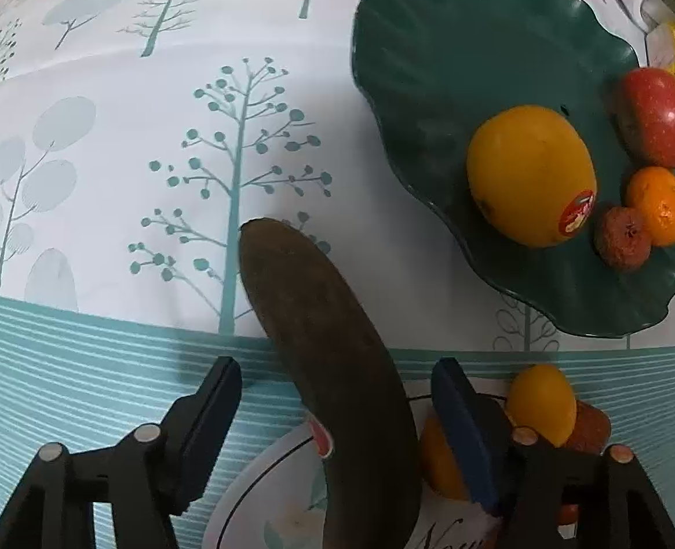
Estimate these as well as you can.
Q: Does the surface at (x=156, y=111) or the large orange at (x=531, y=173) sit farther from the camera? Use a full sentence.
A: Seen from the camera, of the surface at (x=156, y=111) and the large orange at (x=531, y=173) the further one is the surface at (x=156, y=111).
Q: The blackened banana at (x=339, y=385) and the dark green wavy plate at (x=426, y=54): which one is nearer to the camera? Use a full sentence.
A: Of the blackened banana at (x=339, y=385) and the dark green wavy plate at (x=426, y=54), nearest the camera position is the blackened banana.
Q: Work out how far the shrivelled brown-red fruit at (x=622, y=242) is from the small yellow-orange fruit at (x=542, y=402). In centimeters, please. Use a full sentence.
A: The shrivelled brown-red fruit at (x=622, y=242) and the small yellow-orange fruit at (x=542, y=402) are 8.5cm apart.
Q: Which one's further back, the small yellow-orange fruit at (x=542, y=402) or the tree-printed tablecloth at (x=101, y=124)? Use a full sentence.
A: Between the small yellow-orange fruit at (x=542, y=402) and the tree-printed tablecloth at (x=101, y=124), the object deeper in the scene is the tree-printed tablecloth.
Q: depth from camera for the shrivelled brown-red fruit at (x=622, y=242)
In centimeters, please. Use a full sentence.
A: By my estimate, the shrivelled brown-red fruit at (x=622, y=242) is 12.6cm from the camera.
